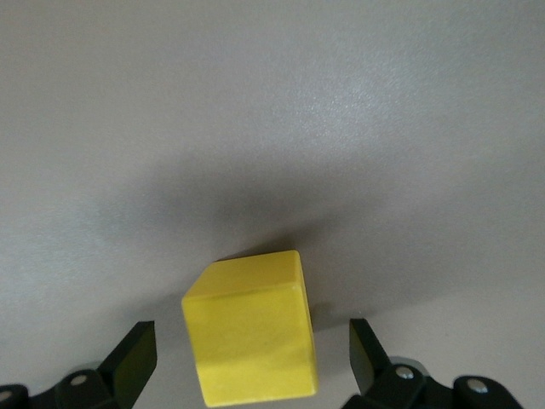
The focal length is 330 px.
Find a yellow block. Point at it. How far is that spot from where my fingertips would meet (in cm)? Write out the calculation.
Where the fingertips would meet: pixel (252, 325), depth ≈ 16.4 cm
Yellow block: pixel (244, 307), depth ≈ 13.6 cm
Forward = object depth - fingertip depth = 13.6 - 16.4 = -2.8 cm
Right of the fingertips ≈ -0.1 cm
Down from the fingertips ≈ -1.8 cm
Total distance = √(forward² + right² + down²) = √((-2.8)² + (-0.1)² + (-1.8)²) = 3.3 cm
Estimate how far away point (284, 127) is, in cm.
16.2
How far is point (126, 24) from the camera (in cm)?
15.9
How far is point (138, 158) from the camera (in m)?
0.169
